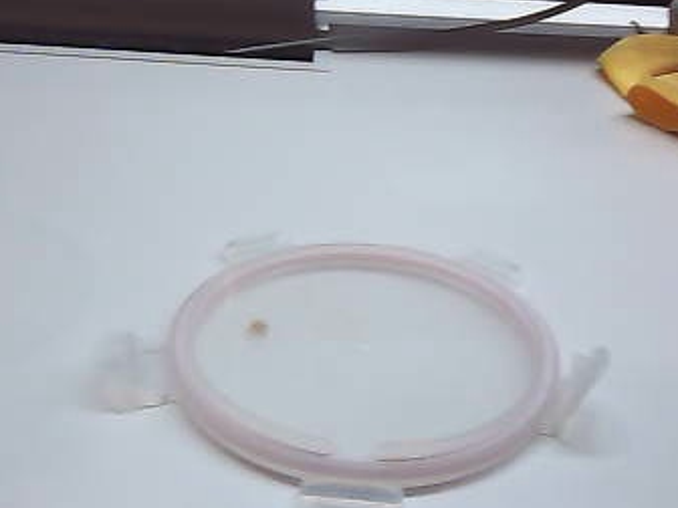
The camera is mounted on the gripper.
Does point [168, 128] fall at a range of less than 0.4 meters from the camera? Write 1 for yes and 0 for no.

0

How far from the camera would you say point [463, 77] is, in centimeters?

about 67.4 centimeters

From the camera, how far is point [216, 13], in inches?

about 29.8 inches

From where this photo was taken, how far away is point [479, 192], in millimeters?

about 509 millimeters

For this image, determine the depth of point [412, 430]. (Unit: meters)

about 0.324 meters

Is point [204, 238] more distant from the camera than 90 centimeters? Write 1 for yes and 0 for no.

0

